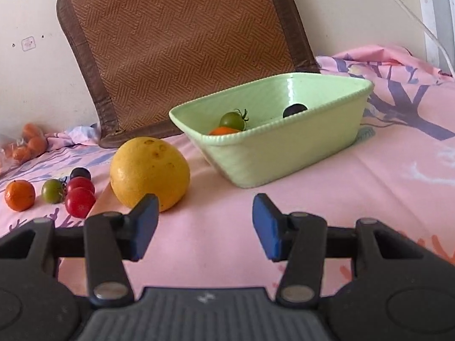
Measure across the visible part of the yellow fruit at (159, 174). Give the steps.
Real size: about 6.5 cm
Opposite edges: (109, 168), (190, 178)
Apparent size = sqrt((190 - 109)^2 + (178 - 168)^2) = 82 px
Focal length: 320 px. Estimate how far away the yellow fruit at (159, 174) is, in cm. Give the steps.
Distance from the camera = focal length * real size / apparent size = 320 * 6.5 / 82 = 25.4 cm
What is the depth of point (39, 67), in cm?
56.1
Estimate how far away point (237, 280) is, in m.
0.161
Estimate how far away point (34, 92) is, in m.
0.579
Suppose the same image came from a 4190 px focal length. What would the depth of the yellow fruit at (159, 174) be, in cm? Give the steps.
Distance from the camera = focal length * real size / apparent size = 4190 * 6.5 / 82 = 332.1 cm
